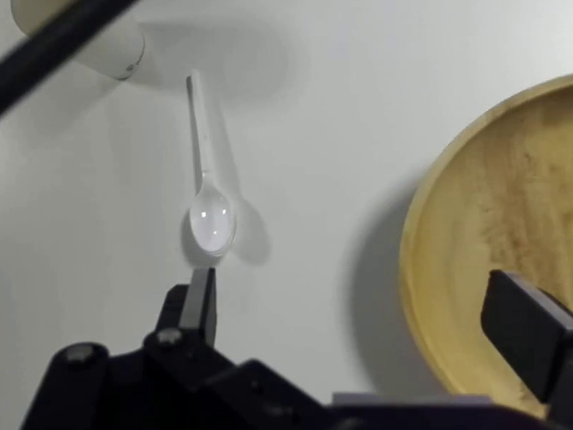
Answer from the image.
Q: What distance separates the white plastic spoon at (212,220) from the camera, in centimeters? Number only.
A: 42.8
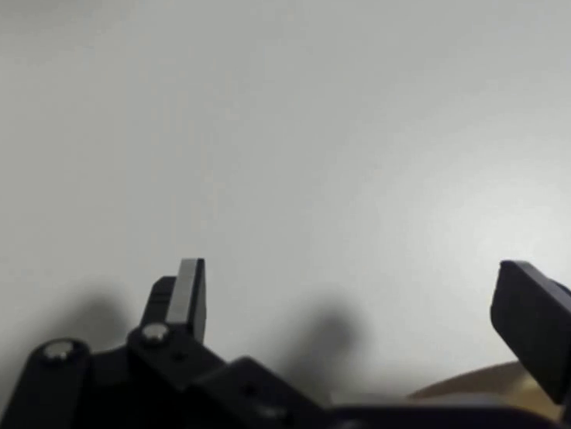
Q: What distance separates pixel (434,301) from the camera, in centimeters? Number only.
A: 22.2
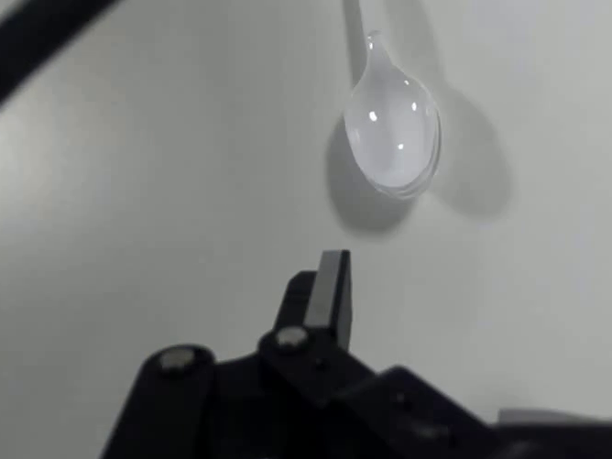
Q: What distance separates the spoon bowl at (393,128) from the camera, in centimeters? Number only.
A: 27.3
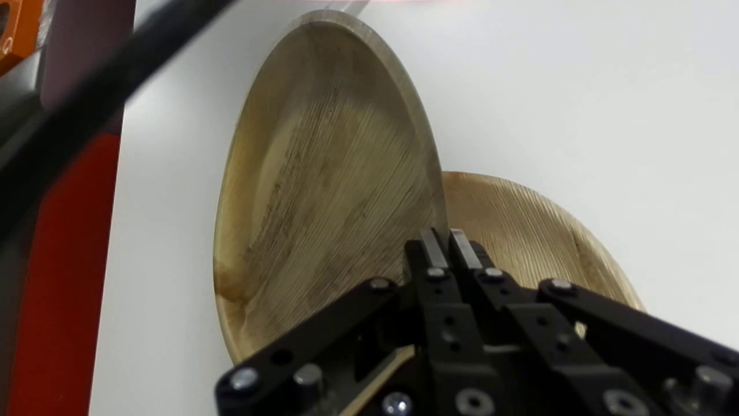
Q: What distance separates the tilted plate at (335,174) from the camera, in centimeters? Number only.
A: 24.7
